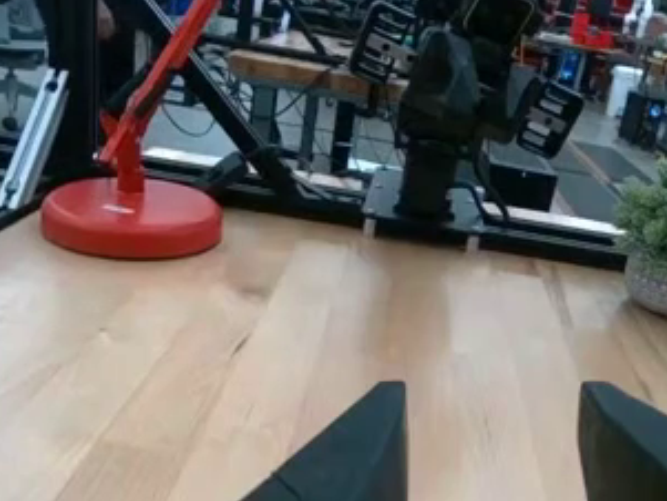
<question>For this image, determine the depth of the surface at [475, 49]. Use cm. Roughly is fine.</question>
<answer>57</answer>
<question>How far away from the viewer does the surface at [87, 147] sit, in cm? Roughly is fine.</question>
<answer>75</answer>
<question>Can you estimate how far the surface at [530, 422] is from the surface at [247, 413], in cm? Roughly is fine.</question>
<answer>17</answer>
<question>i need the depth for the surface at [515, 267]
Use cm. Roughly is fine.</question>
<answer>70</answer>
